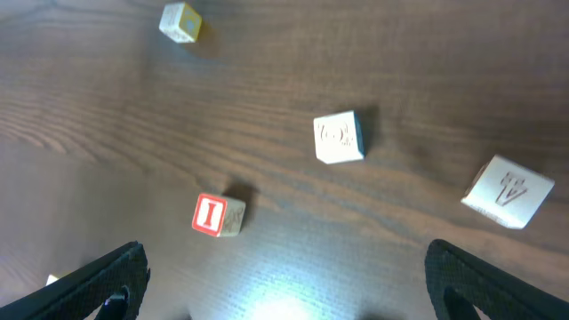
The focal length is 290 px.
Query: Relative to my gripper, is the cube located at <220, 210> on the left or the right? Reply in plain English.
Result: Left!
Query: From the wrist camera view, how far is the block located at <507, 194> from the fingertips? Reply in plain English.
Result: Roughly 143 mm.
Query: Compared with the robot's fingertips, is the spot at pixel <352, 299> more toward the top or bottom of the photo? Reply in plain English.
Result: The spot at pixel <352, 299> is nearer the bottom of the photo than the robot's fingertips.
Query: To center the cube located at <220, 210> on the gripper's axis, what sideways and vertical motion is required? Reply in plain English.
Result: You'd move 51 mm to the left and 65 mm down.
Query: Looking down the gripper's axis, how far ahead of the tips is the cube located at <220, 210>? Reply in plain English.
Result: 125 mm in the pointing direction.
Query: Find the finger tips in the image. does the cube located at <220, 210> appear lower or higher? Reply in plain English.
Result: The cube located at <220, 210> is higher in the image.
